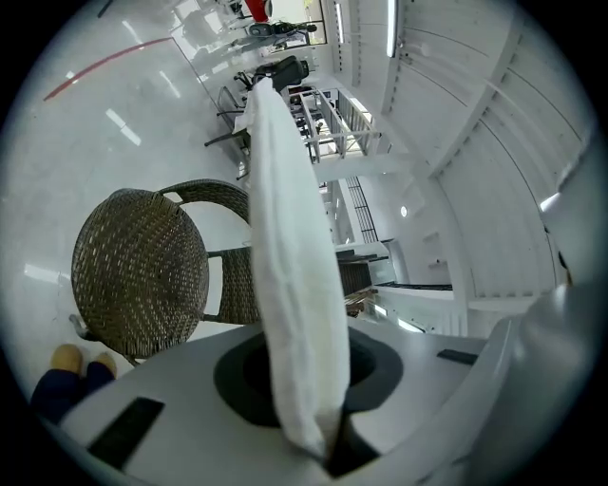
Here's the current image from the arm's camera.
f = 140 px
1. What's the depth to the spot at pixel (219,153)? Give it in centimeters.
105.8 cm.
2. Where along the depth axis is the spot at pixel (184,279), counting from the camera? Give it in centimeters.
32.3 cm.
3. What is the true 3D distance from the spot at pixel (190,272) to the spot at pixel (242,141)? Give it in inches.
69.3 in.
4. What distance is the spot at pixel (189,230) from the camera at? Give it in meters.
0.365 m.
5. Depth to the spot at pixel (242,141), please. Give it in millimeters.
1465 mm.
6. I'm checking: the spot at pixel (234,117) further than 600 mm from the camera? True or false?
True.
